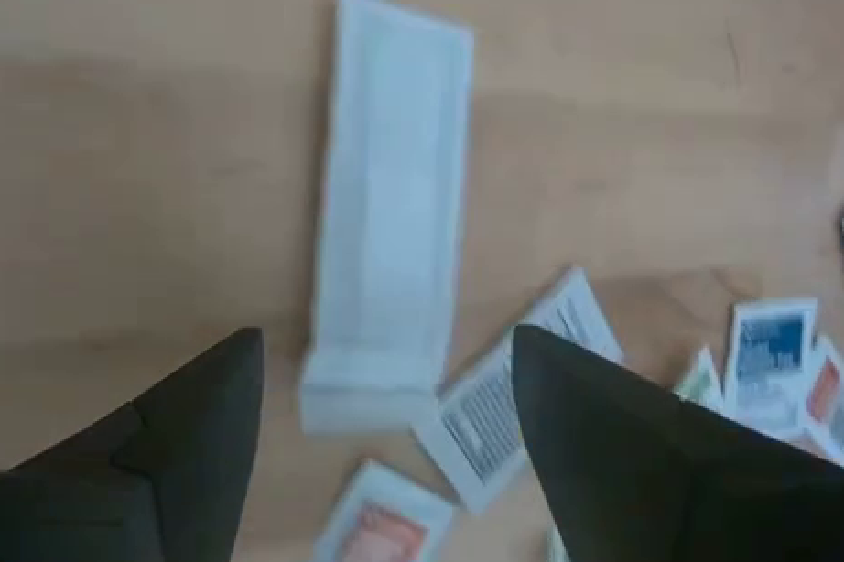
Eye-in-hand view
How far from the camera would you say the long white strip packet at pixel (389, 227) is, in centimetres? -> Roughly 12.3 cm.
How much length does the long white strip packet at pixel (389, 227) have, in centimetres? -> Roughly 8.8 cm.
